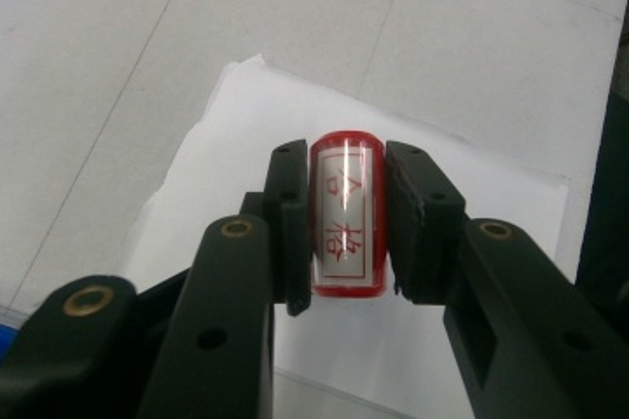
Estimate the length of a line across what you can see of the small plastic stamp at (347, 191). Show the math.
Physical size ≈ 4.6 cm
Edge pixels: (347, 131), (347, 297)
Size in the image = 297 − 131 = 166 px
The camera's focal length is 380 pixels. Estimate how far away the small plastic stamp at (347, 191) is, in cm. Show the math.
Distance from the camera = focal length × physical size / size in the image = 380 × 4.6 / 166 = 10.5 cm
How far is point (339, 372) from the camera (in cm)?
13.3
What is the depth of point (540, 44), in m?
0.173
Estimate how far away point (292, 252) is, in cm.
8.7
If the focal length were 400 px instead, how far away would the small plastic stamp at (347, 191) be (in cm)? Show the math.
Distance from the camera = focal length × physical size / size in the image = 400 × 4.6 / 166 = 11.1 cm
